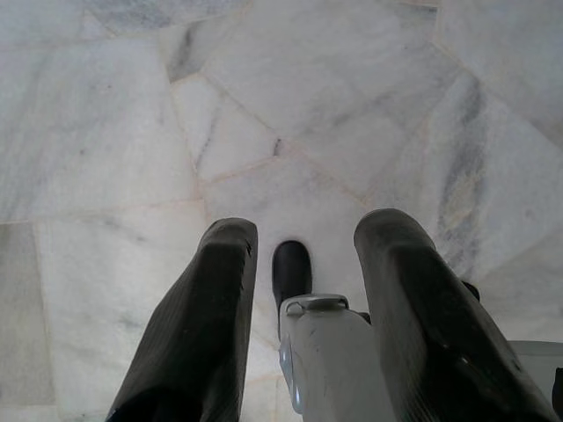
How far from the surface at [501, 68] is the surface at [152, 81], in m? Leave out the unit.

0.648

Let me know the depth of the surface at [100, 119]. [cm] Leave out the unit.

64.4

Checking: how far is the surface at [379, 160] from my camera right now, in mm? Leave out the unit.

654

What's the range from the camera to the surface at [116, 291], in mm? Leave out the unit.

646

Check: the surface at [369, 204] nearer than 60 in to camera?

yes

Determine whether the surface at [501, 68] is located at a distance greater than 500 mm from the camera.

yes

